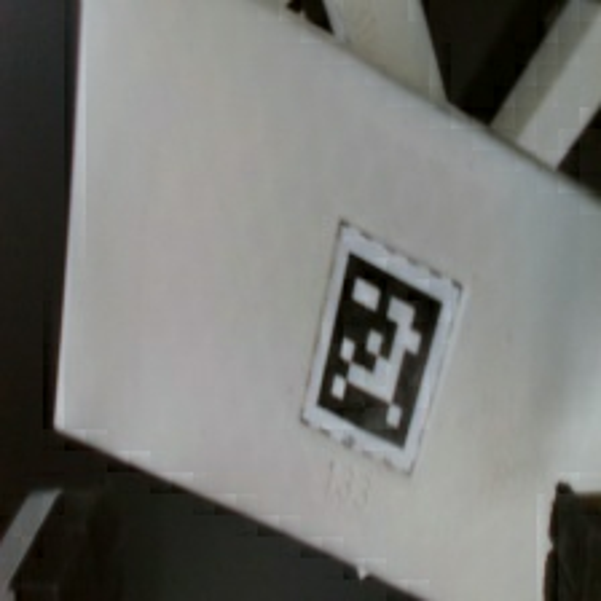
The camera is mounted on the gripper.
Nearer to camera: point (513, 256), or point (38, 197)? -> Point (513, 256)
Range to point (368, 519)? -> 0.095 metres
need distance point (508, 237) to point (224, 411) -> 0.060 metres
